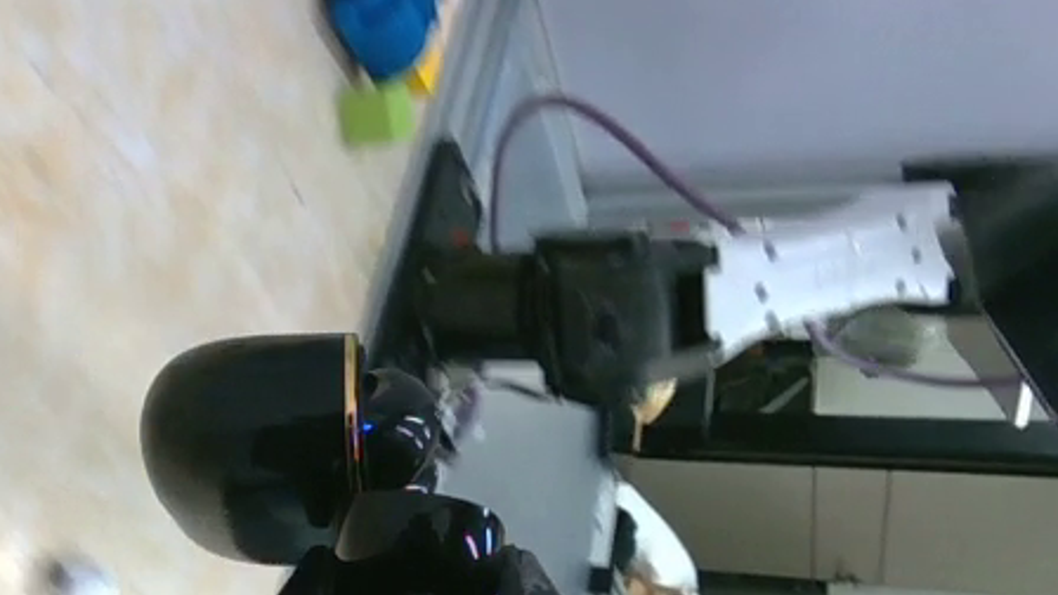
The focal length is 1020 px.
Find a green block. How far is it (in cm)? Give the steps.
Pixel: (374, 107)
Opposite edges: (338, 118), (416, 110)
Span in the image = sqrt((416 - 338)^2 + (118 - 110)^2) = 78 px
Real span ≈ 3.7 cm
Distance from the camera = focal length * real span / span in the image = 1020 * 3.7 / 78 = 48.4 cm
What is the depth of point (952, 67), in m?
0.710
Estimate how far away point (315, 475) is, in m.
0.128
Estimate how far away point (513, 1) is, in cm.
69.7
